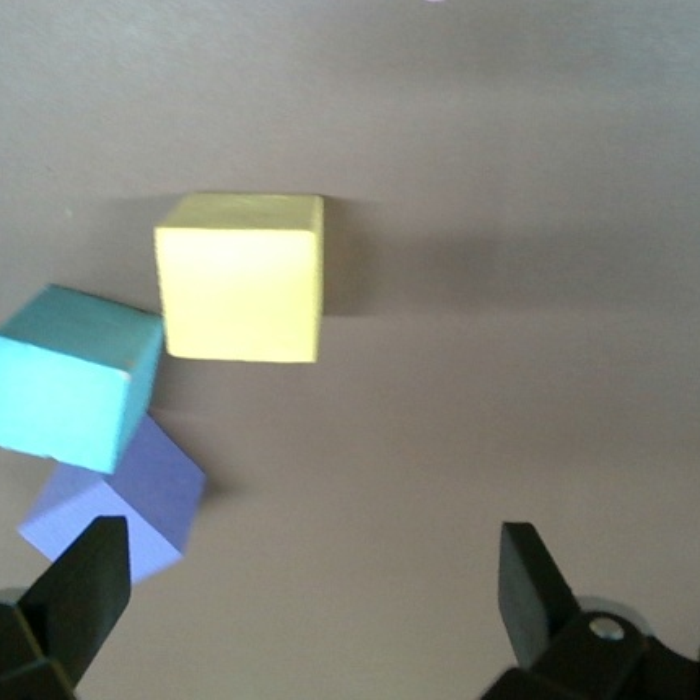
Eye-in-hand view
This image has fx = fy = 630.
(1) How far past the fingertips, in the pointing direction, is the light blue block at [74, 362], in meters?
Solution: Roughly 0.115 meters
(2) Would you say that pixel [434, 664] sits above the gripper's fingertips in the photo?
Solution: No
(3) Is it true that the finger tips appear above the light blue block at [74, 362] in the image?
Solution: No
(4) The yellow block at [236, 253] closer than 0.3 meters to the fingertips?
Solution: Yes
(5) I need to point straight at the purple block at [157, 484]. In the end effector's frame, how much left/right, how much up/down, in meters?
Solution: Left by 0.095 meters, then down by 0.041 meters
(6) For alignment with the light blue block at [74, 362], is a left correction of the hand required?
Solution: Yes
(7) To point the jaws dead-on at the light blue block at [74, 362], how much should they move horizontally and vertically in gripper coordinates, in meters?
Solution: Left by 0.113 meters, then up by 0.032 meters
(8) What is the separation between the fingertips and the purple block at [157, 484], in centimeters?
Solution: Roughly 19.6 centimeters
